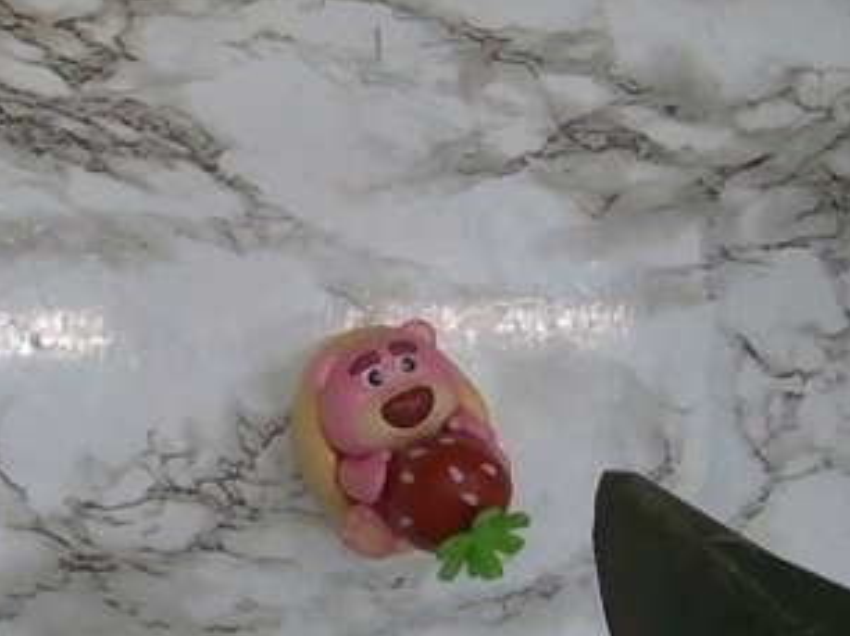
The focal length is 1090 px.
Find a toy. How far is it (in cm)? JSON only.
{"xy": [401, 459], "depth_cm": 26.7}
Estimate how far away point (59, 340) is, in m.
0.292
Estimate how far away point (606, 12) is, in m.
0.334
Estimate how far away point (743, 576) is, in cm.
10.2
